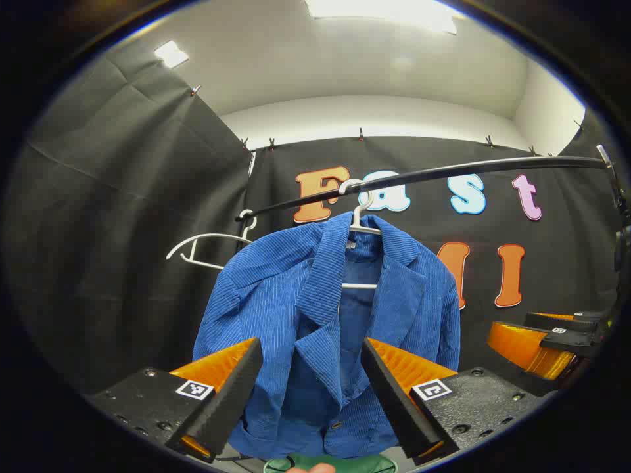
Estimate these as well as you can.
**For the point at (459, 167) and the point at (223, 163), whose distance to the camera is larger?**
the point at (223, 163)

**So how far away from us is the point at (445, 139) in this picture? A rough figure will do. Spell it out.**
eighty-nine centimetres

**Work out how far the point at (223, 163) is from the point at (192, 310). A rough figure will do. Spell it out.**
eighty-four centimetres

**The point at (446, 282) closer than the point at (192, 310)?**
yep

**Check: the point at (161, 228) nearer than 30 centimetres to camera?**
nope

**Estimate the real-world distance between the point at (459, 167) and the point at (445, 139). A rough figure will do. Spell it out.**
ninety-nine centimetres

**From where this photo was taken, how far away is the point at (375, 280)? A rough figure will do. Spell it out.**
thirty-two centimetres

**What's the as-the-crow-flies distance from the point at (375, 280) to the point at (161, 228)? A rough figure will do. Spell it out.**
seventy-six centimetres

